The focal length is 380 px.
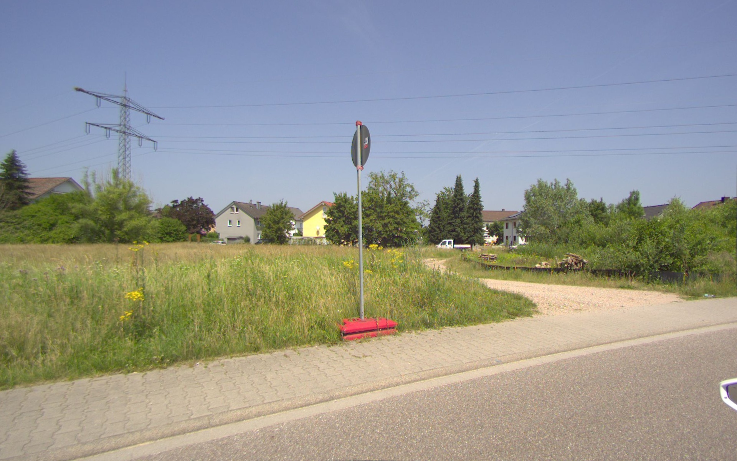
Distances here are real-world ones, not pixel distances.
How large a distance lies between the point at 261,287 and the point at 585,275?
1069 centimetres

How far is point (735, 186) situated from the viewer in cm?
1618

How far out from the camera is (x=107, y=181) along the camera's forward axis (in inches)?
2113

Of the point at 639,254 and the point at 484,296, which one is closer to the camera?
the point at 484,296

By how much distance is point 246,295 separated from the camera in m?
5.94

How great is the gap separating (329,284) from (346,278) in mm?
333

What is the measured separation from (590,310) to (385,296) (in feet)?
12.6

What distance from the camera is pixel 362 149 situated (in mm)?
5383

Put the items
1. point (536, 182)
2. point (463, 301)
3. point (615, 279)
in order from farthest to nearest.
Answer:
1. point (536, 182)
2. point (615, 279)
3. point (463, 301)

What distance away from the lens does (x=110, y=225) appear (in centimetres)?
5042

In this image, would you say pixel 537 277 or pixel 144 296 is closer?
pixel 144 296

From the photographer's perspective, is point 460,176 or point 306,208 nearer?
point 460,176

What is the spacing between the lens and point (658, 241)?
11.3m

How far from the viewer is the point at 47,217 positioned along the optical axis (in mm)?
47937

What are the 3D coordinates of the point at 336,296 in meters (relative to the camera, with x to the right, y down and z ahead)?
(-0.59, 1.03, 6.44)

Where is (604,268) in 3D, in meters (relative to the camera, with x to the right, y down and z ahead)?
(7.59, 1.11, 12.29)

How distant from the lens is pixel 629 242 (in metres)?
11.7

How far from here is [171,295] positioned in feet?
18.0

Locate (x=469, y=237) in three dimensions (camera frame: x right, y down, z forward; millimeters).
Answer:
(18081, 680, 69828)

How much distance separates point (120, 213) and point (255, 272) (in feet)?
169

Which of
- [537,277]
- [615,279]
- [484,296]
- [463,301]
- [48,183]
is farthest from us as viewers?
[48,183]

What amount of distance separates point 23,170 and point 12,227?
10.8m

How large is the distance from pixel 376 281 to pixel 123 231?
179 ft
